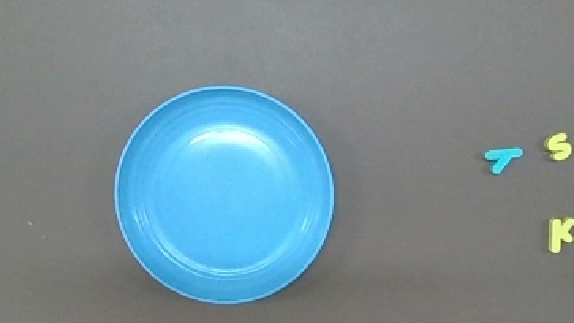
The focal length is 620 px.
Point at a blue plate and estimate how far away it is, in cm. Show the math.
Location: (223, 176)
Edges: (224, 86), (224, 303)
Apparent size = 303 - 86 = 217 px
Physical size ≈ 19.6 cm
Depth = focal length · physical size / apparent size = 620 · 19.6 / 217 = 56.0 cm
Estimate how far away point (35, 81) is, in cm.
55.6
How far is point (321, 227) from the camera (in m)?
0.559
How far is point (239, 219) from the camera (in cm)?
57.3
